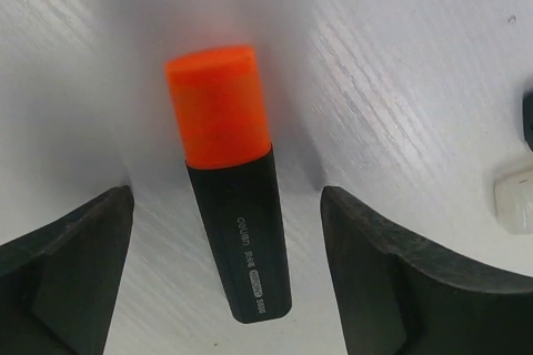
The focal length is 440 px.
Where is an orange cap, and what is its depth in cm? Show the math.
Location: (213, 83)
Endpoints: (207, 50), (231, 166)
Apparent span = √((231 − 207)² + (166 − 50)²) = 118 px
Real span ≈ 3.5 cm
Distance from the camera = focal length × real span / apparent span = 440 × 3.5 / 118 = 13.1 cm
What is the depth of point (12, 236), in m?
0.154
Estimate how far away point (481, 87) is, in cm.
14.1
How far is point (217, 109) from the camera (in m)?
0.122
